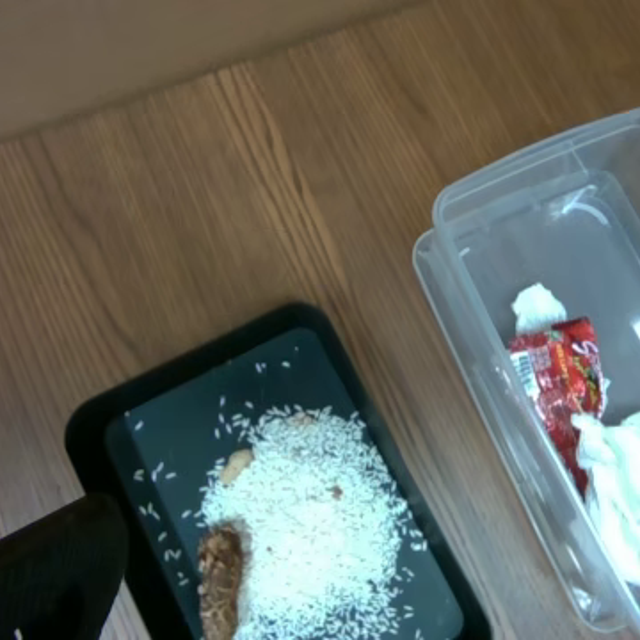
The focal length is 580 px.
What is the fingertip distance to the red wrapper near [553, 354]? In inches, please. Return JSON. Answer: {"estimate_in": 13.0}
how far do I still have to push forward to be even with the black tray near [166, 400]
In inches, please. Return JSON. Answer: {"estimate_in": 10.6}
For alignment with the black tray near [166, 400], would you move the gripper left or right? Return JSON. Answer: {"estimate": "left"}
